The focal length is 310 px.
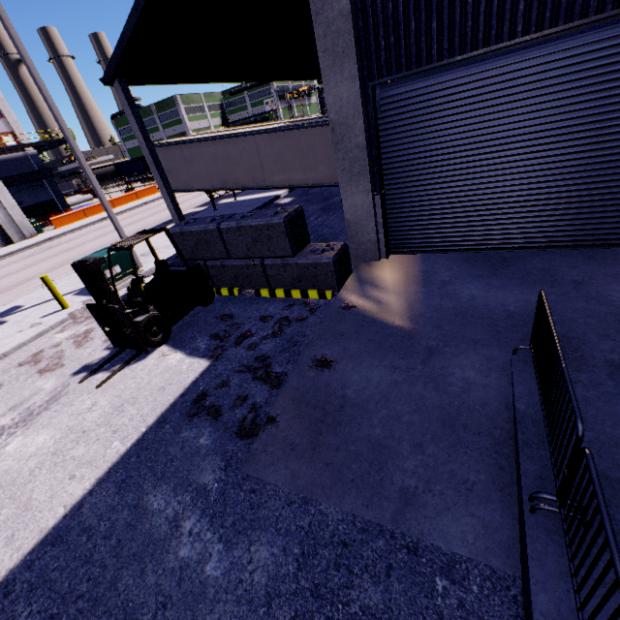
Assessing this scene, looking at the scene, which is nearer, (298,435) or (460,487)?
(460,487)

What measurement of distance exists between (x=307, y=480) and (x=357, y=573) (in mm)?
1016

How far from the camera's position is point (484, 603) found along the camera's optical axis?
98.0 inches

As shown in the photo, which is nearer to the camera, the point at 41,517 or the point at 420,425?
the point at 420,425

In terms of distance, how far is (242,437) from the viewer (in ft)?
14.4

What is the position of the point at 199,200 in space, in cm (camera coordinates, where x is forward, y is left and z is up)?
(2733, 978, 969)

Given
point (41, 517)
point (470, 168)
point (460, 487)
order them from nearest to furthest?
point (460, 487) < point (41, 517) < point (470, 168)

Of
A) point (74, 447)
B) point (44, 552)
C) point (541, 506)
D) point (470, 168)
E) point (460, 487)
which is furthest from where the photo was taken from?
point (470, 168)

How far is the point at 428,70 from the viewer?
5.41m

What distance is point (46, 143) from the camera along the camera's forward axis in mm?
33125

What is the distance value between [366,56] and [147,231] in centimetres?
586

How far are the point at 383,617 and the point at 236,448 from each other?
7.99 ft

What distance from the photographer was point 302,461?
382cm

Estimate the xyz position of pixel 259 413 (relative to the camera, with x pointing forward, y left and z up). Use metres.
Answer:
(4.71, 0.77, -1.57)

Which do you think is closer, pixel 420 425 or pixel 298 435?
pixel 420 425

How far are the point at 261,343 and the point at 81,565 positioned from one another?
3880mm

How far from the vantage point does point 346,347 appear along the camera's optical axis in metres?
5.04

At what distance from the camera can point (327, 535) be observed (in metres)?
3.14

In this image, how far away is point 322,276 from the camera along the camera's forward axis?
24.0ft

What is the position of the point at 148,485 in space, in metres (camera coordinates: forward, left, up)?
(4.07, 2.12, -2.31)

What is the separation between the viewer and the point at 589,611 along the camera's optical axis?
208 cm

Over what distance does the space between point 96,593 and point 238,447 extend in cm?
191

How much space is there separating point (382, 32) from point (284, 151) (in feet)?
36.1
